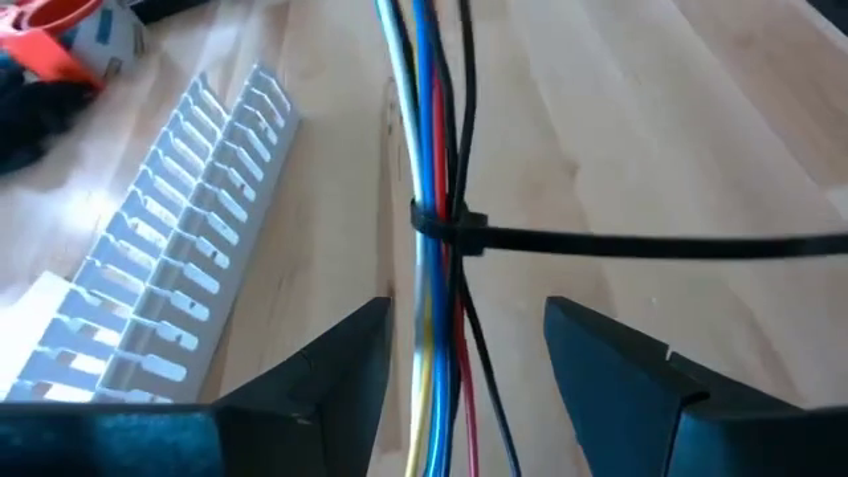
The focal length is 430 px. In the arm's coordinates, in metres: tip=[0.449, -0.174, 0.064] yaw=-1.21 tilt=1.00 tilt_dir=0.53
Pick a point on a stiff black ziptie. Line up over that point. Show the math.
Stiff black ziptie: at (469, 236)
Going straight down, the gripper lands at: (467, 317)
Error right in the image ≈ 0.006 m
Error up in the image ≈ 0.005 m
Image right, in the arm's axes = (cos(yaw), sin(yaw)) = (cos(-1.21), sin(-1.21)) = (0.353, -0.936)
Image up, in the arm's axes = (-sin(yaw), cos(yaw)) = (0.936, 0.353)
Move = error right × image right + error up × image up = 0.006 × (0.353, -0.936) + 0.005 × (0.936, 0.353) = (0.007, -0.004) m
New position = tip + move = (0.449, -0.174) + (0.007, -0.004) = (0.456, -0.178) m
Length of the move = √(0.007² + (-0.004)²) = 0.008 m
Already lined up (within 0.02 m)? 0.008 < 0.02, so yes
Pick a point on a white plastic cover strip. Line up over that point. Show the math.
White plastic cover strip: at (125, 350)
Going straight down, the gripper lands at: (467, 317)
Error right in the image ≈ -0.140 m
Error up in the image ≈ 0.015 m, ignoring height (the point only appears below the landing spot because of the viewpoint)
Image right, in the arm's axes = (cos(yaw), sin(yaw)) = (cos(-1.21), sin(-1.21)) = (0.353, -0.936)
Image up, in the arm's axes = (-sin(yaw), cos(yaw)) = (0.936, 0.353)
Move = error right × image right + error up × image up = -0.140 × (0.353, -0.936) + 0.015 × (0.936, 0.353) = (-0.035, 0.136) m
New position = tip + move = (0.449, -0.174) + (-0.035, 0.136) = (0.414, -0.038) m
Length of the move = √((-0.035)² + 0.136²) = 0.140 m
Already lined up (within 0.02 m)? 0.140 ≥ 0.02, so no
